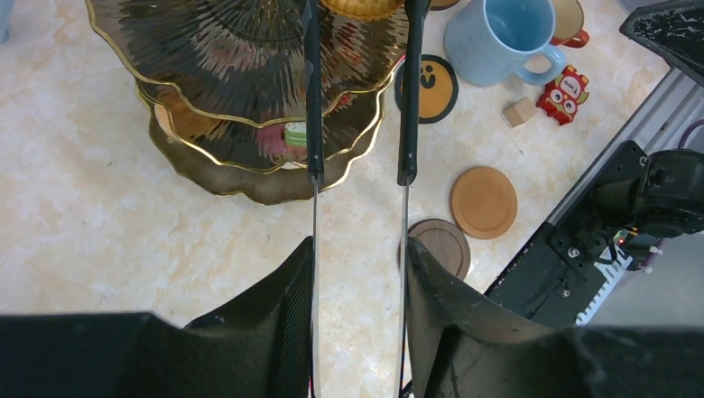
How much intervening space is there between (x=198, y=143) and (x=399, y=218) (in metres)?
0.249

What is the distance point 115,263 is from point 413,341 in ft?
1.242

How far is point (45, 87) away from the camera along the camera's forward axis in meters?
0.396

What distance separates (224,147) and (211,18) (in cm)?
11.2

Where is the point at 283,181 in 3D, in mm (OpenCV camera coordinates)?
(-71, -18, 409)

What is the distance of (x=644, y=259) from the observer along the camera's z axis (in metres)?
0.518

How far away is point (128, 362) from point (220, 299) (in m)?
0.410

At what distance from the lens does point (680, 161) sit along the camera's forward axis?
0.385 m

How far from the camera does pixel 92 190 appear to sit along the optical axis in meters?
0.398

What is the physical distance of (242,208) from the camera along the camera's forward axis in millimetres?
425

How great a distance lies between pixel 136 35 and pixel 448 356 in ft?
0.630

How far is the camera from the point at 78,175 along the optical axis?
396mm

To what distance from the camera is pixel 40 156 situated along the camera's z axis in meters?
0.390

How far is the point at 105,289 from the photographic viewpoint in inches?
15.46

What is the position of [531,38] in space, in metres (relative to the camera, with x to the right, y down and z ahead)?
(0.210, -0.188, 0.447)

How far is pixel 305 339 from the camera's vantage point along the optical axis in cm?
10.4

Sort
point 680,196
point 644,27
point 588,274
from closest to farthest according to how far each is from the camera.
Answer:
point 644,27, point 680,196, point 588,274

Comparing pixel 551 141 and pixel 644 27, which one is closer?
pixel 644 27

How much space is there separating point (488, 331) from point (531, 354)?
21 millimetres

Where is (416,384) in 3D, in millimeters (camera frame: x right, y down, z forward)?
(19, 54, 113)

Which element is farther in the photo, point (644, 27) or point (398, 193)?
point (398, 193)

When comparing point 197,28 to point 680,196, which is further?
point 680,196

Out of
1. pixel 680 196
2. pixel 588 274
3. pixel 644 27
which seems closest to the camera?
pixel 644 27
